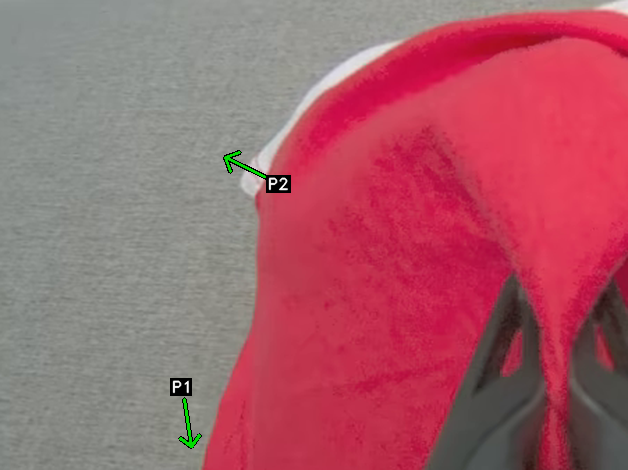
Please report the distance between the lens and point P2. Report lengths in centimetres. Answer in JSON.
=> {"result_cm": 29.3}
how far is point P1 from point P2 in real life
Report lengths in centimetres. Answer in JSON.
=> {"result_cm": 11.4}
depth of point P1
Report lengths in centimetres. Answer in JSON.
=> {"result_cm": 22.8}
